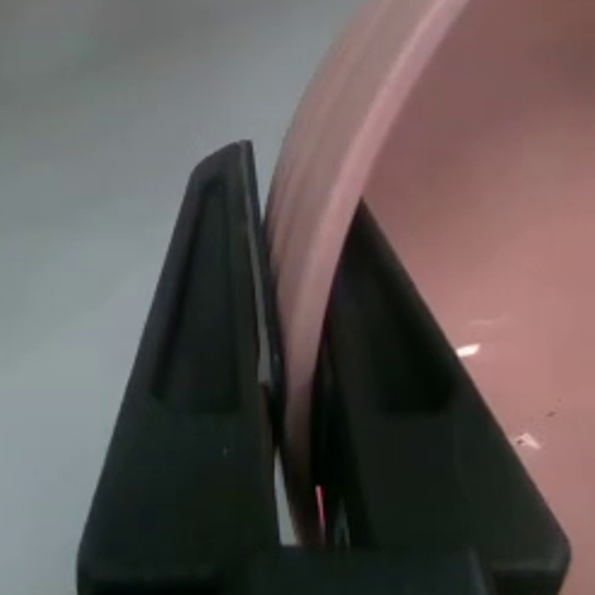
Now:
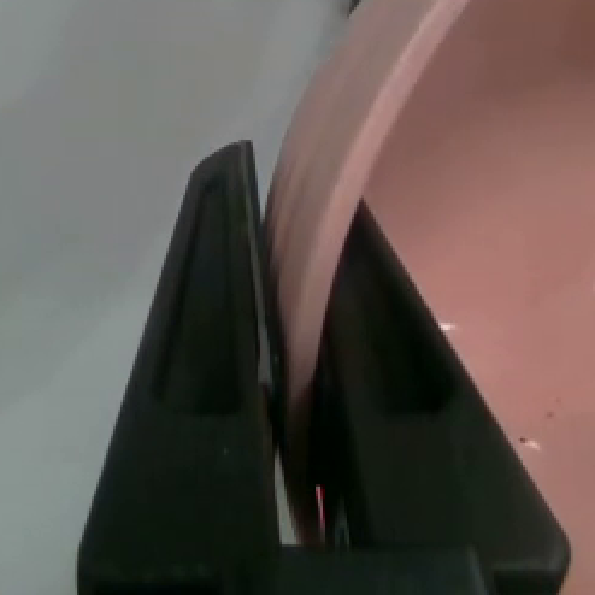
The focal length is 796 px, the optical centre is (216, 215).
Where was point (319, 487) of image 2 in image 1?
on the gripper
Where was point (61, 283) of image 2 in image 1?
hidden
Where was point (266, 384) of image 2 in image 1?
on the gripper
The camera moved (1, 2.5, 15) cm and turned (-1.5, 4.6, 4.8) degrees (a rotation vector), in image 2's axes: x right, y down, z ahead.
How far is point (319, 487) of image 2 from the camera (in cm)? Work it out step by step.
Match in image 1: it moves with the camera, so can't triangulate
Estimated depth ≈ 8.6 cm
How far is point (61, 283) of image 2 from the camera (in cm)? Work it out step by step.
Match in image 1: hidden, so can't triangulate
Estimated depth ≈ 26.0 cm
